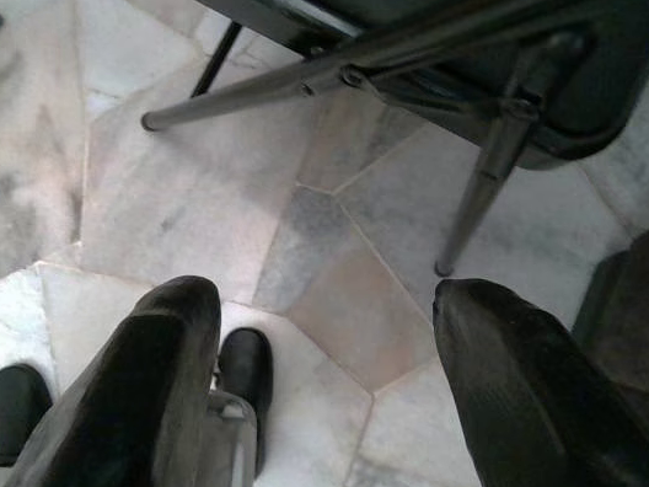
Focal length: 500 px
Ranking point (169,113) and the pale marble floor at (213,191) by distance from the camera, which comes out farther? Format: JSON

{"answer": "pale marble floor at (213,191)"}

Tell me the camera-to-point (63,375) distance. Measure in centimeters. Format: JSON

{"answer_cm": 62.4}

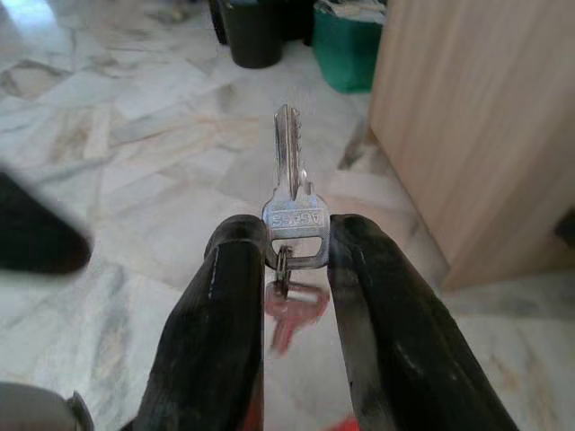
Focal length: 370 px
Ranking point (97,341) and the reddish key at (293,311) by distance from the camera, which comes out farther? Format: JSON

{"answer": "point (97,341)"}

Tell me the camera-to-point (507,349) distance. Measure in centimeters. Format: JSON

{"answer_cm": 79.6}

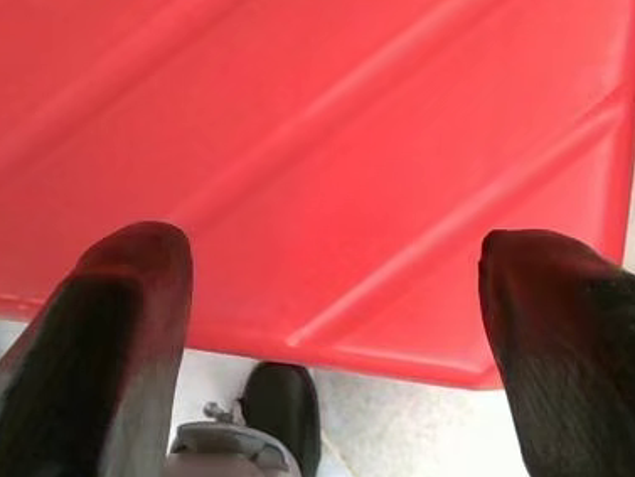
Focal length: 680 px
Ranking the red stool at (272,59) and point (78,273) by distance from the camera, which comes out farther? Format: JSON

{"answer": "red stool at (272,59)"}

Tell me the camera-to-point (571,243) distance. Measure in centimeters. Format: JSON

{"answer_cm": 9.0}

